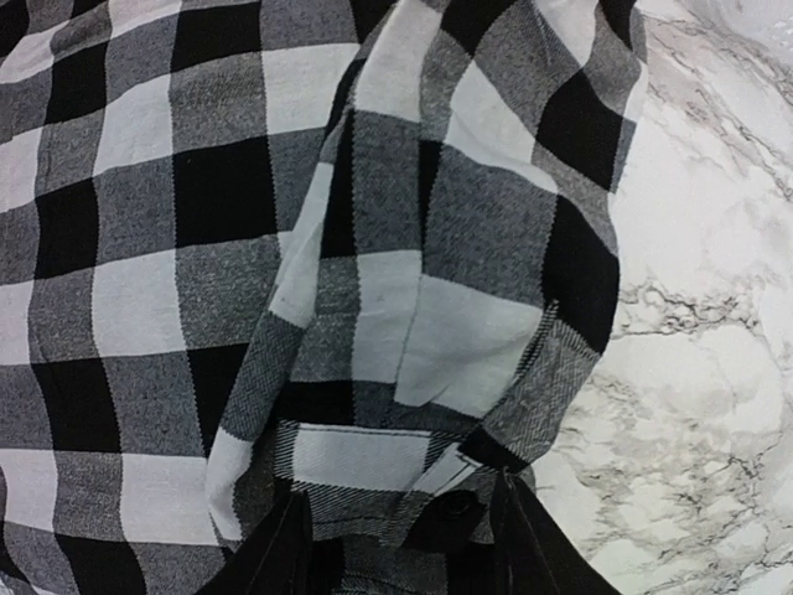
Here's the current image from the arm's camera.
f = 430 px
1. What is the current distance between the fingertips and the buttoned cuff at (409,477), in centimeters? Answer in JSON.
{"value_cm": 3.1}
